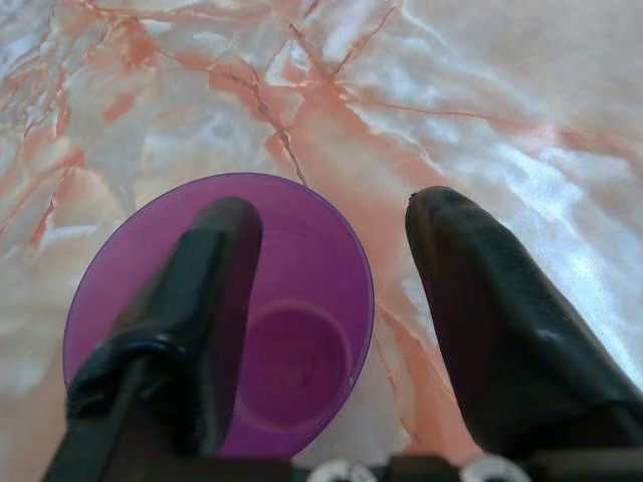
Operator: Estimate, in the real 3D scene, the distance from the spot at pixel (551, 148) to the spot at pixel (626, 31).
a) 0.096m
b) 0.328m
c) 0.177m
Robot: a
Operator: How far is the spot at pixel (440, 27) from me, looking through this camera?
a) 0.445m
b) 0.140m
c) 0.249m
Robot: c
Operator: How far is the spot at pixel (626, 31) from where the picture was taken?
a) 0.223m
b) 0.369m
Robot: a
